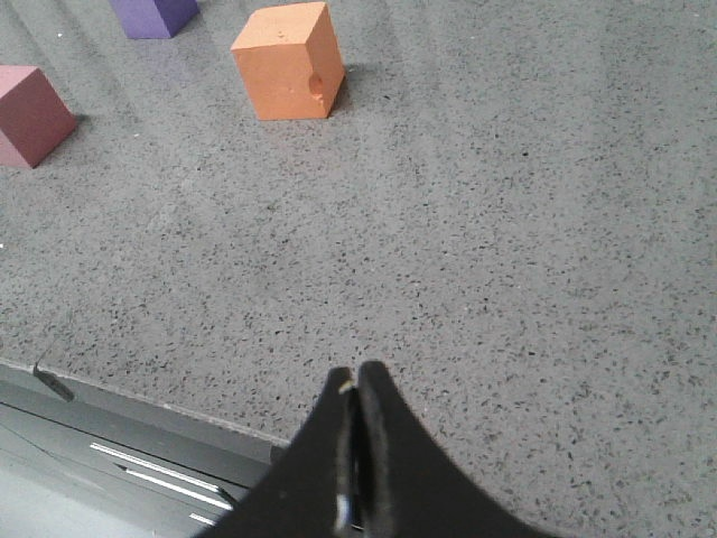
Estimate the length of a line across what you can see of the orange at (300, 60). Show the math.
Real span ≈ 8.1 cm
Opposite edges: (241, 75), (339, 52)
Apparent span = √((339 - 241)² + (75 - 52)²) = 101 px
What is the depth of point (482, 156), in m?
0.36
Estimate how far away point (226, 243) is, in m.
0.36
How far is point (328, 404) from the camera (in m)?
0.09
